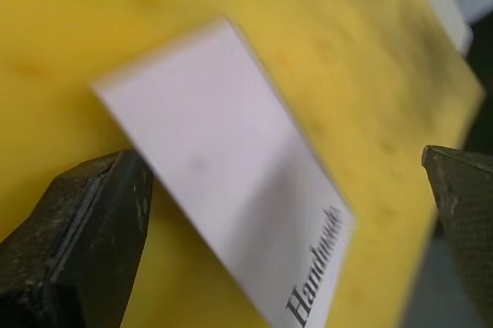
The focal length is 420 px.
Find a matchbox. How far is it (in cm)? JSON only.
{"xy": [229, 241], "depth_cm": 9.4}
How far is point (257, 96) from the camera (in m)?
0.126
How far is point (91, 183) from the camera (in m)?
0.073
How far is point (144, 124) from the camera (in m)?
0.089
